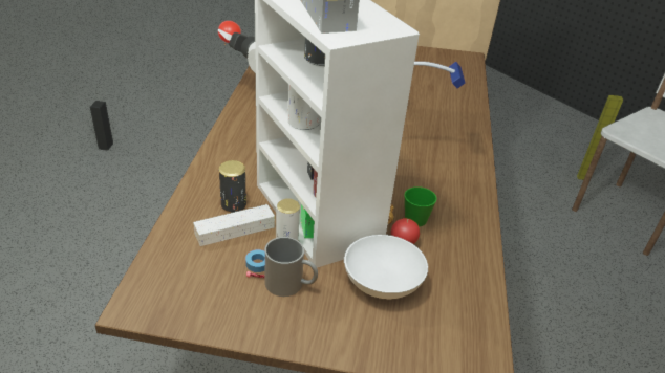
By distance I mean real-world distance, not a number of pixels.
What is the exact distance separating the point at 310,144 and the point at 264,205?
27.2cm

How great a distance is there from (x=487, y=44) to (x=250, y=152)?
113.7 cm

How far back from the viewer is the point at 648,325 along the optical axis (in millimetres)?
2532

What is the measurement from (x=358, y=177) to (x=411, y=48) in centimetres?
28.9

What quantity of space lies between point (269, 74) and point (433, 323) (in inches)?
26.87

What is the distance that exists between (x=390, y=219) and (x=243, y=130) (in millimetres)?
593

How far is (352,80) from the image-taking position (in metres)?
1.146

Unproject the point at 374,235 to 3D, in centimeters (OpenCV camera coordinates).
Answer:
(9.8, 11.4, 142.2)

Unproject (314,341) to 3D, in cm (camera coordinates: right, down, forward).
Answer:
(-3.8, 31.7, 123.4)

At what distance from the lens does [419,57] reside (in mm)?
2364

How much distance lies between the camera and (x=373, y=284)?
1.371 meters

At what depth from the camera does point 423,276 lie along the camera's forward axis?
53.10 inches

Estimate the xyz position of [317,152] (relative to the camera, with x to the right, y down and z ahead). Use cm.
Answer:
(-3.3, -7.2, 129.3)

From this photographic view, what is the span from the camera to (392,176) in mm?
1352

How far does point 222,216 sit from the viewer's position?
1.471m

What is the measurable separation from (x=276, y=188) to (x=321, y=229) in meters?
0.317

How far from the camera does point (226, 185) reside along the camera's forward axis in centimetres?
149.2

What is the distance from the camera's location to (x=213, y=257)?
55.46 inches
